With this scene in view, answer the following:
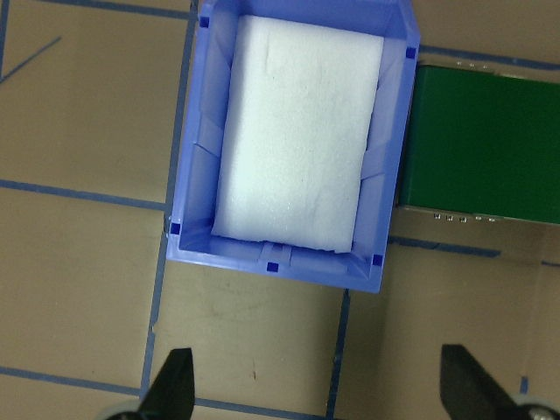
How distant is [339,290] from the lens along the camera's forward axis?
0.517 m

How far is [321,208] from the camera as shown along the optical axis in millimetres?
484

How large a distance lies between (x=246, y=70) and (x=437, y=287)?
35.8cm

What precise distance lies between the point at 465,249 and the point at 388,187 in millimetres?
205

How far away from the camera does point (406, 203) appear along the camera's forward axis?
17.40 inches

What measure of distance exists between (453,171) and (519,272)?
18.2cm

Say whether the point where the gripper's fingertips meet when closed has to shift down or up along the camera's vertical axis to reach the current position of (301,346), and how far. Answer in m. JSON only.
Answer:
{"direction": "down", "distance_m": 0.116}

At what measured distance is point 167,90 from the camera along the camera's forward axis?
0.515m

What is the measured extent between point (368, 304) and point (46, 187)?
1.439 ft

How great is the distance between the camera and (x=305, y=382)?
521mm

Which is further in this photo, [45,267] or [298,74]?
[45,267]

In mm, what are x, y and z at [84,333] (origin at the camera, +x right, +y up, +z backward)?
(-256, -158, -525)

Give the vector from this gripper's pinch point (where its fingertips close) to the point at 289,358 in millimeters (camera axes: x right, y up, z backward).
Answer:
(-4, -131, -360)

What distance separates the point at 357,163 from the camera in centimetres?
48.3

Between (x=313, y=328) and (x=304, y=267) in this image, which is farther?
(x=313, y=328)

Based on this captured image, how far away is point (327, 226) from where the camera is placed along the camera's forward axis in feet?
1.588

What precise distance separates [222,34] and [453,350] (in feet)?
1.256

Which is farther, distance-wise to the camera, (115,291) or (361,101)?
(115,291)

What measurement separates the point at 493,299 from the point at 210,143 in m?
0.399

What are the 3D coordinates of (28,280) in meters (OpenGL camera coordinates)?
(-0.329, -0.089, -0.524)

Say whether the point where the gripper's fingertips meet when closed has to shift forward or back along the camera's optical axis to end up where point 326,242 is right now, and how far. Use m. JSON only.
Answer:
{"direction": "forward", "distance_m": 0.324}

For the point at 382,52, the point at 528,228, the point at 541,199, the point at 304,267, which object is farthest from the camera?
the point at 528,228

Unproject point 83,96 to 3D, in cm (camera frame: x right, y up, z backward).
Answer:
(-25.4, 14.7, -51.7)

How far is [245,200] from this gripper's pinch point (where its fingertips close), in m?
0.335

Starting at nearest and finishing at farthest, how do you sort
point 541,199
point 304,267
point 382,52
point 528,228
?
point 304,267 < point 541,199 < point 382,52 < point 528,228

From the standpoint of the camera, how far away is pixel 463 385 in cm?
12.7

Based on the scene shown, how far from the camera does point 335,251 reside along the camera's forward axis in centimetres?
48.4
